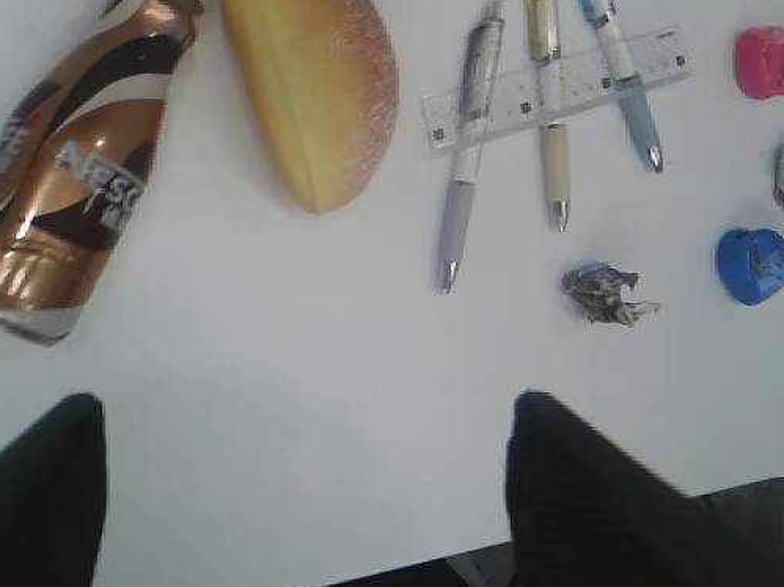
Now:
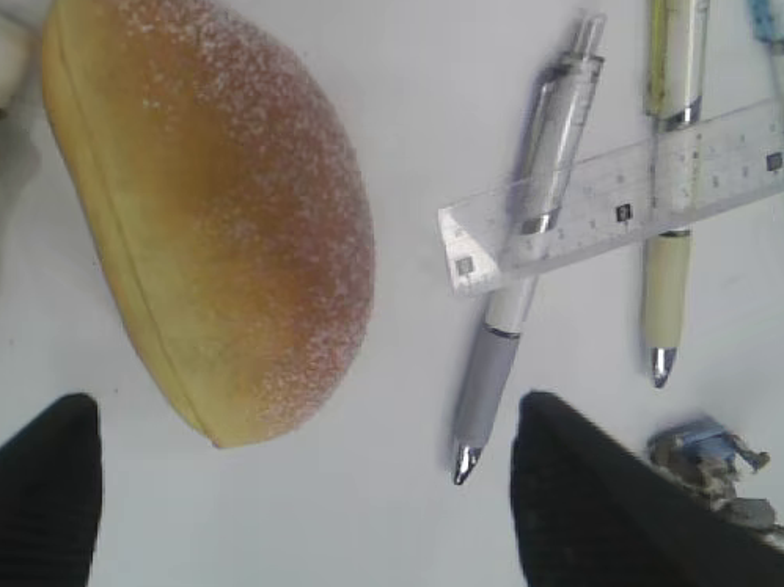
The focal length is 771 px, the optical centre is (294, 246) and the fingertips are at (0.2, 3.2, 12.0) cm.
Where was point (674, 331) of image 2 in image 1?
[566, 189]
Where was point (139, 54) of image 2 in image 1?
out of view
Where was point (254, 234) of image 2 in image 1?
[345, 45]
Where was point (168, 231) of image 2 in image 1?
[301, 47]
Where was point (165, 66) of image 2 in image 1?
out of view
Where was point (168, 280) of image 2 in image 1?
[299, 74]
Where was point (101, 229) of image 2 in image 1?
[258, 61]
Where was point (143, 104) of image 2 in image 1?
out of view
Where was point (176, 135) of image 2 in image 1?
out of view
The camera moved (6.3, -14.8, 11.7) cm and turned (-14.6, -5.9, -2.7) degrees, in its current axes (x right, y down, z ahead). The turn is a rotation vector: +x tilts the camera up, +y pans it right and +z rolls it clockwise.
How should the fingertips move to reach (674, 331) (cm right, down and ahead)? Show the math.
Match in image 1: (566, 189)
Lens distortion: small
With the camera's turn undone = (566, 189) rotated by (14.6, 5.9, 2.7) degrees = (684, -8)
Shift in y = -8 - 331 = -339 px
Pixels from centre = -8 - 246 = -254 px
Depth = (focal length * move down - pixels from centre * move ahead) / shift = (771 * (-14.8) - (-254) * 11.7) / (-339) = (-11410.8 - (-2971.8)) / (-339) = -8439 / (-339) = 24.9 cm
Right of the camera = (x - centre x) * depth / focal length = (674 - 294) * 24.9 / 771 = 12.3 cm
Down from the camera = (y - centre y) * depth / focal length = (331 - 246) * 24.9 / 771 = 2.7 cm
From the fingertips = (right, down, depth) - fingertips = (12.3, 2.7, 24.9) - (0.2, 3.2, 12.0) = (12.1, -0.5, 12.9) cm
Between the fingers? no
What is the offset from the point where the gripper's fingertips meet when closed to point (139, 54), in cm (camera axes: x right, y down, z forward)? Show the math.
Match in image 1: out of view, so can't triangulate
Estimated depth: about 15.1 cm
Right of the camera = (x - centre x) * depth / focal length = (139 - 294) * 15.1 / 771 = -3.0 cm
Down from the camera = (y - centre y) * depth / focal length = (54 - 246) * 15.1 / 771 = -3.8 cm
From the fingertips = (right, down, depth) - fingertips = (-3.0, -3.8, 15.1) - (0.2, 3.2, 12.0) = (-3.2, -7.0, 3.1) cm
Between the fingers? no
